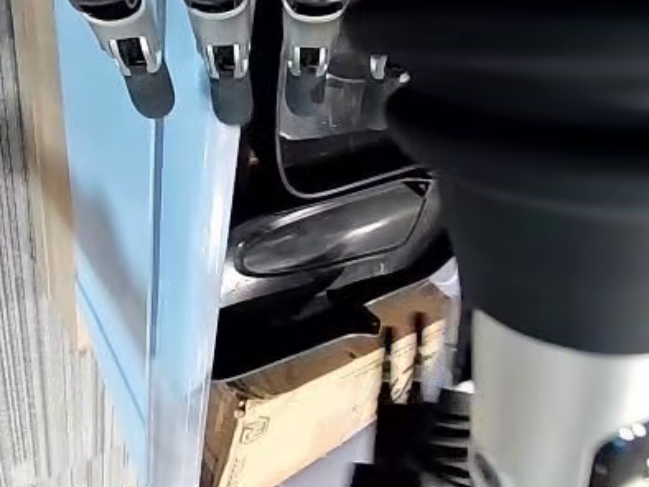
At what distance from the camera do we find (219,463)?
380 millimetres

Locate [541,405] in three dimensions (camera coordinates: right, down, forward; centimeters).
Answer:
(3.3, 2.5, 8.6)

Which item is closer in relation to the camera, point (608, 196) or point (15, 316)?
point (608, 196)

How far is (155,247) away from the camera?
0.227 meters

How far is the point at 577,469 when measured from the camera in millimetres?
91

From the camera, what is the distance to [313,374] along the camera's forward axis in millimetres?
397

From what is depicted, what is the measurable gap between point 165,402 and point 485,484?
0.186 meters

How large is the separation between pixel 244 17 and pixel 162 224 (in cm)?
10.8

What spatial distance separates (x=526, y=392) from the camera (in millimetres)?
86

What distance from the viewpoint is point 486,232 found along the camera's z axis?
72 millimetres

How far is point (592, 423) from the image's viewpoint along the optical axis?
8.4 centimetres

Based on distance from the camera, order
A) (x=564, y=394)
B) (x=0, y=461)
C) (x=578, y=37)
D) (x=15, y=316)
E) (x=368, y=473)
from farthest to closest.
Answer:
1. (x=0, y=461)
2. (x=15, y=316)
3. (x=368, y=473)
4. (x=564, y=394)
5. (x=578, y=37)

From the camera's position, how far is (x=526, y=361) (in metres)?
0.083

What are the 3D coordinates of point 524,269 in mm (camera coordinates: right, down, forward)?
(26, 3, 71)

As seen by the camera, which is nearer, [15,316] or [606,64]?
[606,64]

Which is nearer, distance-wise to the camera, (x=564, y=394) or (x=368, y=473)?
(x=564, y=394)

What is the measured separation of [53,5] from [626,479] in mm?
469

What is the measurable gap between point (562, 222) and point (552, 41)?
21 millimetres

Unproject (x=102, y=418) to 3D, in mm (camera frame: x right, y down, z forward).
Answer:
(-435, 345, 981)

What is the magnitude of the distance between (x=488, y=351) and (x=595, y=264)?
0.028m

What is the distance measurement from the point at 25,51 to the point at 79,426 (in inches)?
28.49

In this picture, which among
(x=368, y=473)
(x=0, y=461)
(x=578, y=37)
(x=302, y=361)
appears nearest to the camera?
(x=578, y=37)

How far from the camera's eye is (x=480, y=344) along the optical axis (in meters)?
0.090
